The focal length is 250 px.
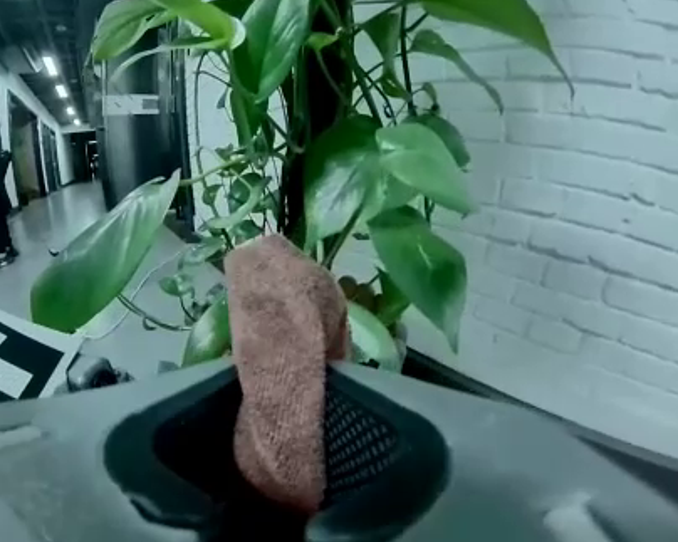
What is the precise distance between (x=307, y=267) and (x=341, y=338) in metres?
0.033

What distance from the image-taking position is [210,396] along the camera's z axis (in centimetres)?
7.0

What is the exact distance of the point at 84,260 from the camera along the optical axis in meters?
0.133

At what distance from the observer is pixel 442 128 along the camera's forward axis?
0.715 feet

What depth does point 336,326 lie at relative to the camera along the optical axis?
10.5 cm

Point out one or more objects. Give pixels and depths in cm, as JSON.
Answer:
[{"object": "rust-brown cloth", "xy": [282, 363], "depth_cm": 8.6}]

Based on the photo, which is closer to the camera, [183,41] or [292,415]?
[292,415]

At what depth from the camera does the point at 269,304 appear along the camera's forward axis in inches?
3.73

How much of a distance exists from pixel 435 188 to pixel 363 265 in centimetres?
65.5

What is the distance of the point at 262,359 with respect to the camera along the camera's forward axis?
85 mm

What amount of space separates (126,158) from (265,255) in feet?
10.479

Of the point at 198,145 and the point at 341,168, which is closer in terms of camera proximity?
the point at 341,168

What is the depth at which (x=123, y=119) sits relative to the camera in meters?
1.806

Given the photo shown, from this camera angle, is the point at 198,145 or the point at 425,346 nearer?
the point at 425,346

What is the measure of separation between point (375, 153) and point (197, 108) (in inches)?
58.36

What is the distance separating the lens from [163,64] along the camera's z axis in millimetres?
1718

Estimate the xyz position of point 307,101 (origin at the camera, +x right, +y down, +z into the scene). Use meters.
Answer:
(-0.031, -0.208, 0.269)

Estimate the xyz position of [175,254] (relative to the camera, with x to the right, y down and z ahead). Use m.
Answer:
(-1.156, -0.092, 1.565)
